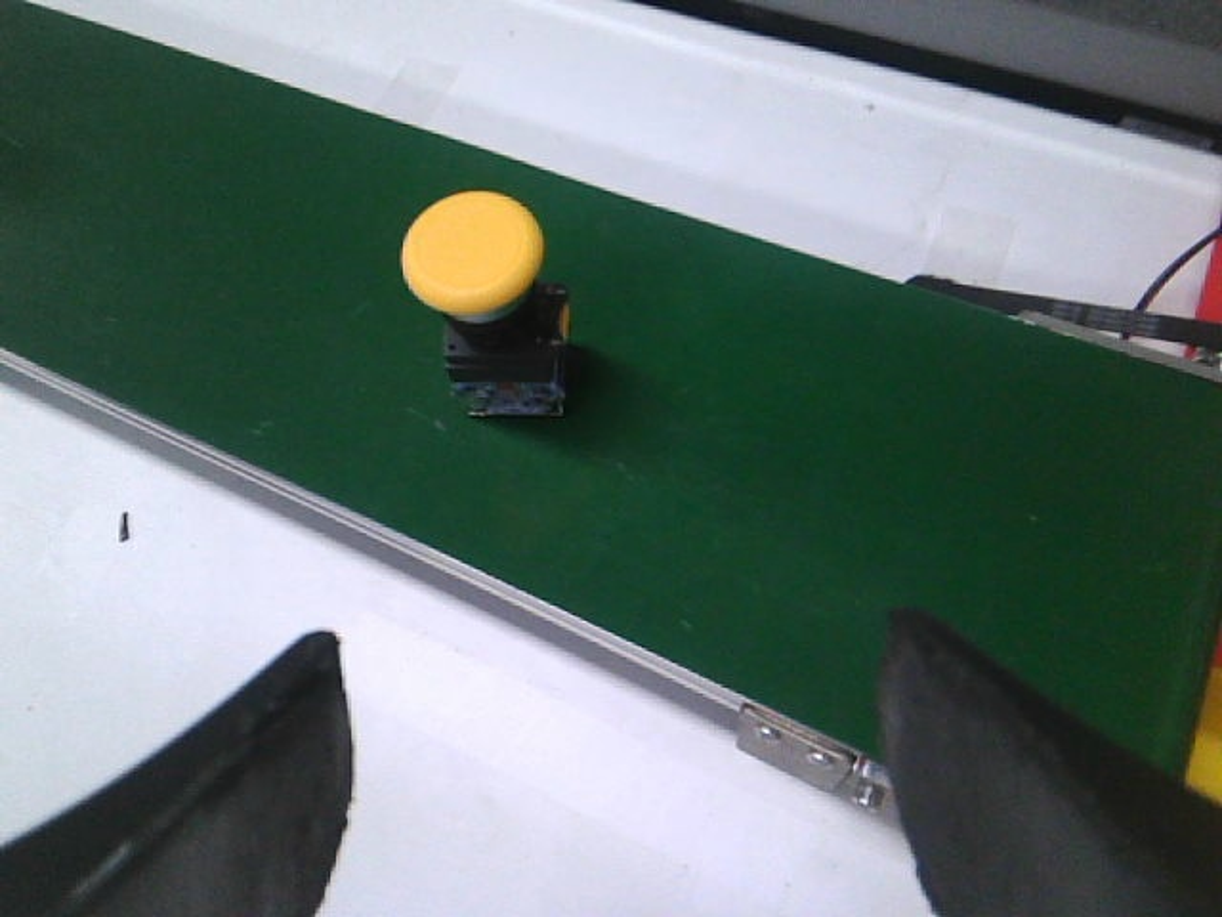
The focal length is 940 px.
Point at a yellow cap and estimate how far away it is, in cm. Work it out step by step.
Location: (472, 249)
Edge pixels: (410, 284), (536, 221)
Size in pixels = √((536 - 410)² + (284 - 221)²) = 141 px
Real size ≈ 3.7 cm
Distance = focal length × real size / size in pixels = 940 × 3.7 / 141 = 24.7 cm
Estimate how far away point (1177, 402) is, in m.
0.286
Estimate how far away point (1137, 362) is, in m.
0.293
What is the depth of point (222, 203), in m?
0.361
